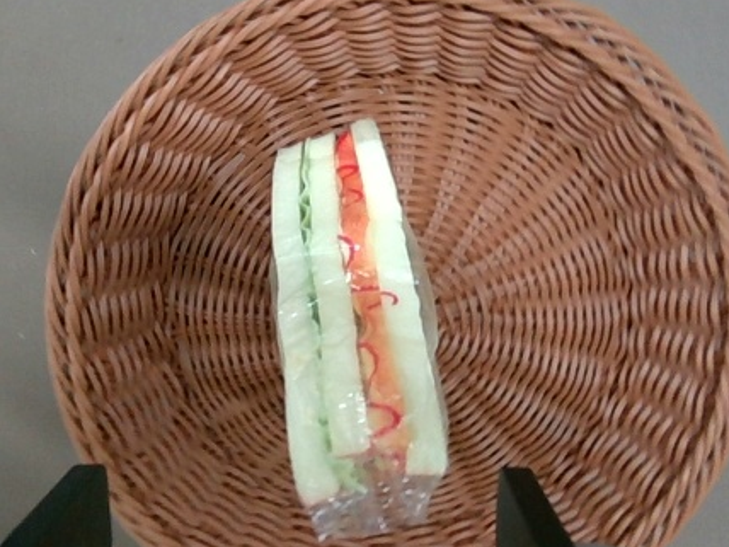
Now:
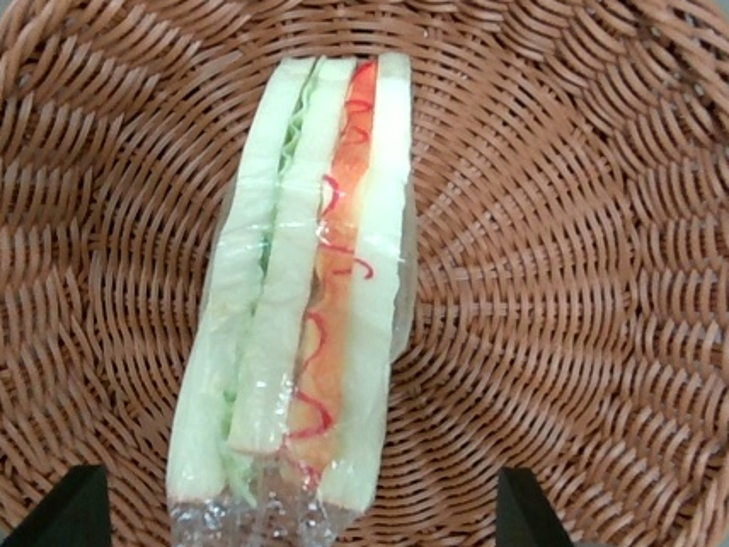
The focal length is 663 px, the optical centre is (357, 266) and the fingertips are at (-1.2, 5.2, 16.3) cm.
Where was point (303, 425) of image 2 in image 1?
[381, 425]
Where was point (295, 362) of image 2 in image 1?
[361, 382]
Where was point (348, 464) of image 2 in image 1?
[422, 442]
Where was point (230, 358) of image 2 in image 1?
[315, 394]
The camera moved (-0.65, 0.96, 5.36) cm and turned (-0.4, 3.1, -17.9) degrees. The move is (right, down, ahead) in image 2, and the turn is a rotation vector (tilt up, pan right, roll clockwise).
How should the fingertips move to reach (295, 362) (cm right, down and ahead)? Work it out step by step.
In image 1: (361, 382)
Lens distortion: small
Corrected for the turn = (361, 382) rotated by (0.4, -3.1, 17.9) degrees = (290, 368)
Parallax in y = 368 - 362 = 6 px, too small to triangulate
Depth by eye ≈ 15.8 cm
Right of the camera = (x - centre x) × depth / focal length = (295 - 357) × 15.8 / 663 = -1.5 cm
Down from the camera = (y - centre y) × depth / focal length = (362 - 266) × 15.8 / 663 = 2.3 cm
Offset = (right, down, depth) - fingertips = (-1.5, 2.3, 15.8) - (-1.2, 5.2, 16.3) = (-0.3, -2.9, -0.5) cm
If I closed now, would that point be between the fingertips? no
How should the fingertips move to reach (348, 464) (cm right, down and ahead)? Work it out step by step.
In image 1: (422, 442)
Lens distortion: small
Corrected for the turn = (422, 442) rotated by (0.4, -3.1, 17.9) degrees = (330, 443)
Parallax in y = 443 - 464 = -21 px
Pixels from centre = 443 - 266 = 177 px
Depth = (focal length × move down - pixels from centre × move ahead) / parallax = (663 × 0.96 - 177 × 5.36) / (-21) = (636.48 - 948.72) / (-21) = -312.24 / (-21) = 14.9 cm
Right of the camera = (x - centre x) × depth / focal length = (348 - 357) × 14.9 / 663 = -0.2 cm
Down from the camera = (y - centre y) × depth / focal length = (464 - 266) × 14.9 / 663 = 4.4 cm
Offset = (right, down, depth) - fingertips = (-0.2, 4.4, 14.9) - (-1.2, 5.2, 16.3) = (1.0, -0.8, -1.4) cm
If I closed now, would that point be between the fingertips? yes
